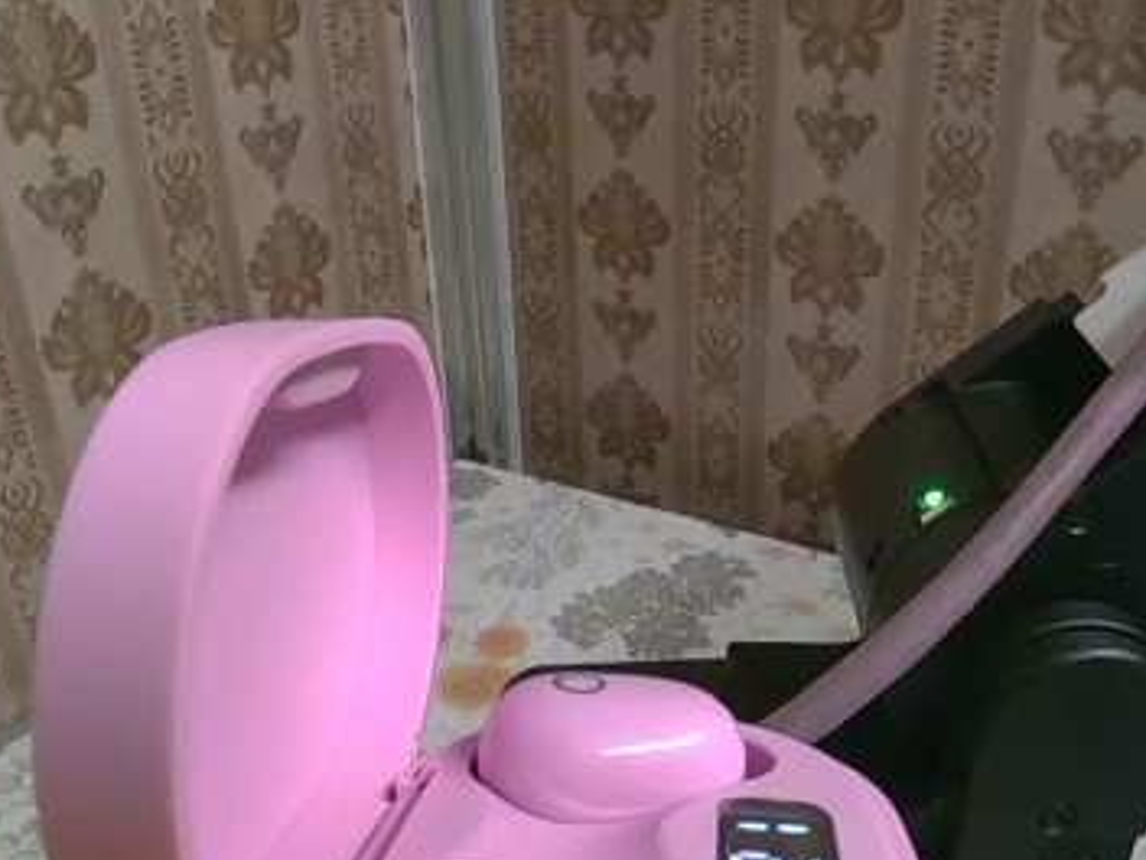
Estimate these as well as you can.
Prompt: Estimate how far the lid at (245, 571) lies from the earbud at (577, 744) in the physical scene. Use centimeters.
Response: about 3 centimeters

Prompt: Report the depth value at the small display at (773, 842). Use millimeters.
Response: about 88 millimeters

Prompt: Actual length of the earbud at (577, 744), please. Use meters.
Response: about 0.02 meters

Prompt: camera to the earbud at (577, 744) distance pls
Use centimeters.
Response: about 9 centimeters

